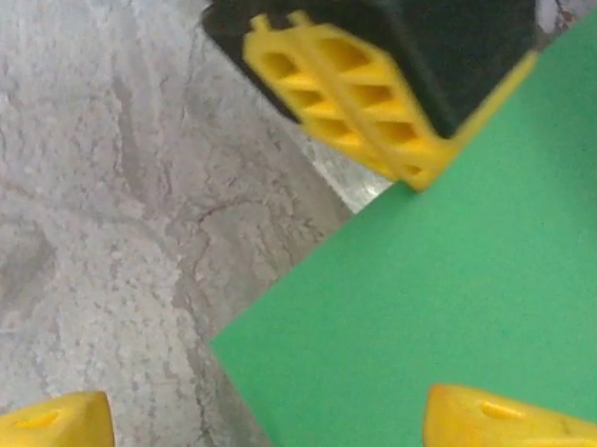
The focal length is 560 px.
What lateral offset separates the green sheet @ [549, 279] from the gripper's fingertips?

7.8 centimeters right

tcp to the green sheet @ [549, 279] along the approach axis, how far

6.0 centimeters

